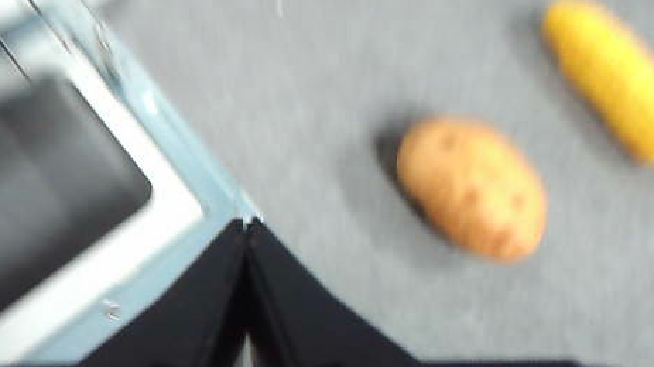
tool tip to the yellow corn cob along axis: 12.7 in.
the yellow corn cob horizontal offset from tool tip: Right: 9.7 in.
